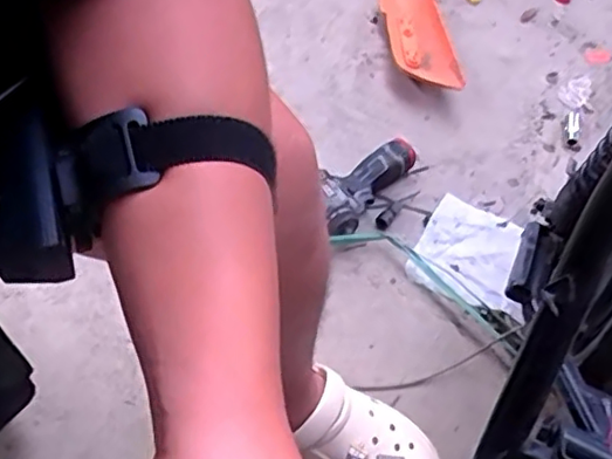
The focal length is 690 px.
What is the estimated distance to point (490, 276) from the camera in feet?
3.17

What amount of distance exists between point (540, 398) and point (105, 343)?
21.87 inches

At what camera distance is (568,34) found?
1.22m

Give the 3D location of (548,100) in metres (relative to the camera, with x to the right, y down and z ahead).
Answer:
(0.417, -0.222, 1.160)

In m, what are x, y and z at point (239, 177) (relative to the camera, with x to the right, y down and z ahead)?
(-0.028, -0.022, 0.288)

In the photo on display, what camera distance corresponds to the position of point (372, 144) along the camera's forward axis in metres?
1.07

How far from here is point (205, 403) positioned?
0.24 metres

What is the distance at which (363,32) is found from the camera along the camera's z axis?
122.2cm

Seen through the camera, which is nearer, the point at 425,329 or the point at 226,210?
the point at 226,210

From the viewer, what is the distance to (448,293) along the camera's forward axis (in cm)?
93.7

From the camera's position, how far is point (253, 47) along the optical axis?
0.32m

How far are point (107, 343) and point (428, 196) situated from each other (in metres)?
0.51

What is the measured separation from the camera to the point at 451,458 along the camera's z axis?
0.83 metres

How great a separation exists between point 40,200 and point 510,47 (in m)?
1.09

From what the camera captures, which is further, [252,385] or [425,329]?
[425,329]

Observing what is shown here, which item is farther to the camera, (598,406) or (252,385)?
(598,406)

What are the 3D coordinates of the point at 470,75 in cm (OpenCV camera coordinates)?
(28.4, -26.5, 116.7)

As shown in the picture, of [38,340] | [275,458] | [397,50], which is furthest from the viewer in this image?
[397,50]

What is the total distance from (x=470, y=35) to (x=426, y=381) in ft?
2.14

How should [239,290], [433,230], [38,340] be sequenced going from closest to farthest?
[239,290] → [38,340] → [433,230]

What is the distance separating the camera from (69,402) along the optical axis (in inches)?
32.54

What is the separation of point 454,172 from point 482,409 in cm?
37.4

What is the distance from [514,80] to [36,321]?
85.3 cm
